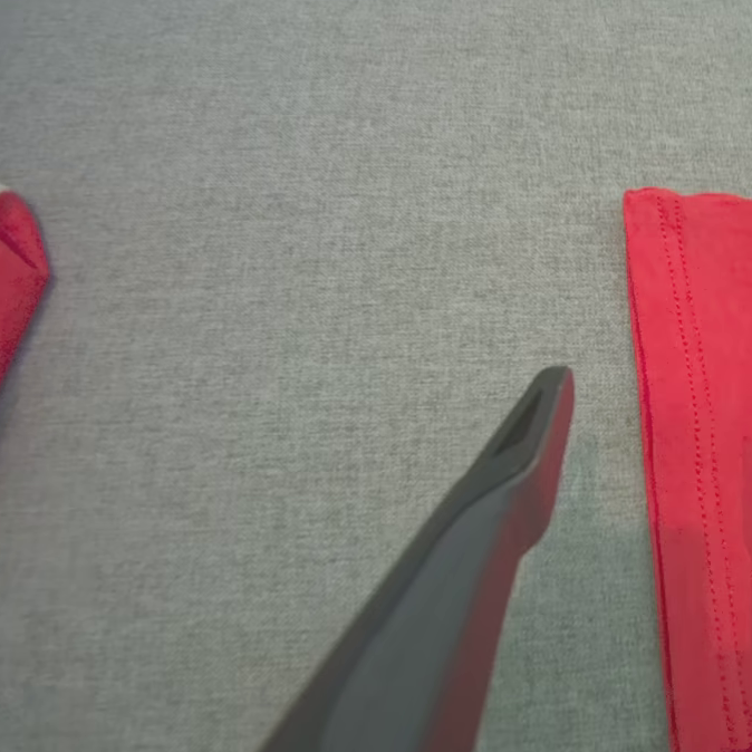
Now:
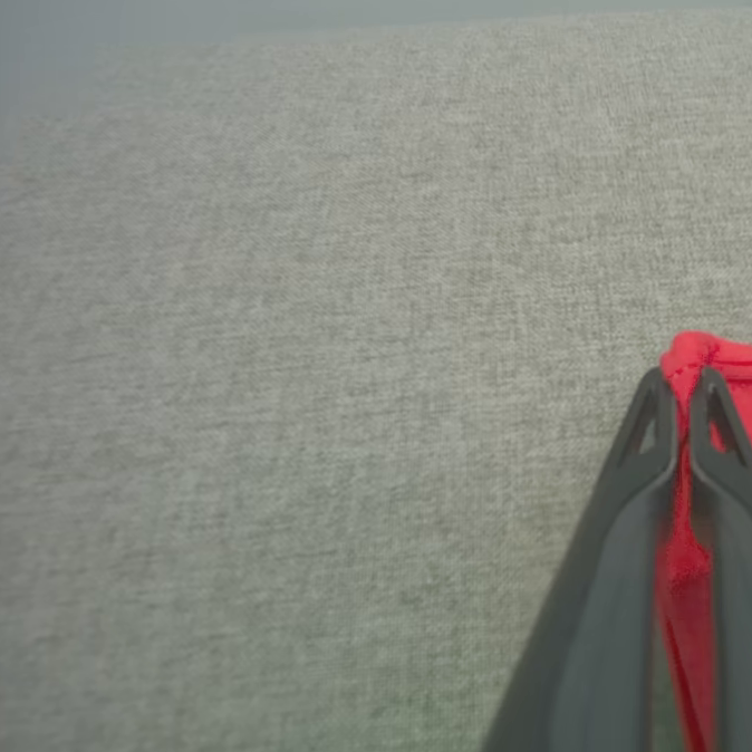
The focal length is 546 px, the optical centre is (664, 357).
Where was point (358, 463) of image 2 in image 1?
[442, 226]
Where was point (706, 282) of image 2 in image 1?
[662, 145]
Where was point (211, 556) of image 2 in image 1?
[355, 267]
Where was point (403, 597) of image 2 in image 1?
[472, 297]
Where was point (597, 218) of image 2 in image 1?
[594, 95]
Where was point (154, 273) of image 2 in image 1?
[288, 98]
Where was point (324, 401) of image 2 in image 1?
[417, 189]
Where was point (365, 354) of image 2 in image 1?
[442, 164]
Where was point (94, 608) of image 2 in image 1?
[283, 290]
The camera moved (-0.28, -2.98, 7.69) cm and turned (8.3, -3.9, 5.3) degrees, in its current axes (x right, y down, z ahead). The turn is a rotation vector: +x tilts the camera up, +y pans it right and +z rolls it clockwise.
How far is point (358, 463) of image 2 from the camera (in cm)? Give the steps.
In image 1: (442, 226)
Lens distortion: small
Corrected for the turn = (442, 226) rotated by (-8.3, 3.9, -5.3) degrees = (481, 328)
Disparity in y = 328 - 463 = -135 px
Pixels from centre = 328 - 357 = -29 px
Depth = (focal length × move down - pixels from centre × move ahead) / disparity = (546 × (-2.98) - (-29) × 7.69) / (-135) = (-1627.08 - (-223.01)) / (-135) = -1404.07 / (-135) = 10.4 cm
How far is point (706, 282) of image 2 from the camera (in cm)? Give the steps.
In image 1: (662, 145)
Lens distortion: small
Corrected for the turn = (662, 145) rotated by (-8.3, 3.9, -5.3) degrees = (683, 231)
Disparity in y = 231 - 282 = -51 px
Pixels from centre = 231 - 357 = -126 px
Depth = (focal length × move down - pixels from centre × move ahead) / disparity = (546 × (-2.98) - (-126) × 7.69) / (-51) = (-1627.08 - (-968.94)) / (-51) = -658.14 / (-51) = 12.9 cm
